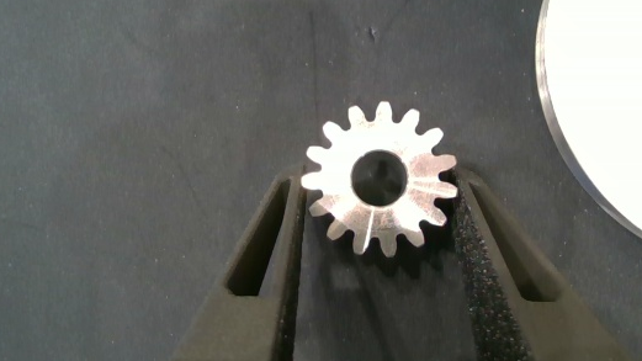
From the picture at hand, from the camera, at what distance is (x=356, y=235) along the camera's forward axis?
11.0 cm

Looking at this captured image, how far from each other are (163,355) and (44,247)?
0.058 metres

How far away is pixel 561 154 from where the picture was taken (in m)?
0.125

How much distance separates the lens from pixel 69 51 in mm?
151

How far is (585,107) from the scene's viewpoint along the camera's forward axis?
0.389 feet

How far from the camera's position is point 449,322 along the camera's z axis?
127mm

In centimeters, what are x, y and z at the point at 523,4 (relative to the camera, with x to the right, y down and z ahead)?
(6.7, -5.8, 12.9)

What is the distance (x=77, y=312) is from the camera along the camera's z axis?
0.144 m

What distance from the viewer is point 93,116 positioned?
0.486ft

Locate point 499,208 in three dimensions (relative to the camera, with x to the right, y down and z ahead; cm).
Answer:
(4.6, 0.7, 9.9)

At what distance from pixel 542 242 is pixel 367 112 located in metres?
0.071

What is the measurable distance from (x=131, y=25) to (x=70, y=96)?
0.112 ft

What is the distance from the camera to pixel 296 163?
0.136 m

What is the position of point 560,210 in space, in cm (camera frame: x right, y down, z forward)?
(7.7, 1.0, 12.4)

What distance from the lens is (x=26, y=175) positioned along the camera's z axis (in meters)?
0.150

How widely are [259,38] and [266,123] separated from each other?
0.099 feet

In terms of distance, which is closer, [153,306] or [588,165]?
[588,165]

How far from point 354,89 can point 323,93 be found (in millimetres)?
11

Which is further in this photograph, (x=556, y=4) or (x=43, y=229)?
(x=43, y=229)

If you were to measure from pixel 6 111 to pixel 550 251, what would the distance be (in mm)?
197

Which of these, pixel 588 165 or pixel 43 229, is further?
pixel 43 229
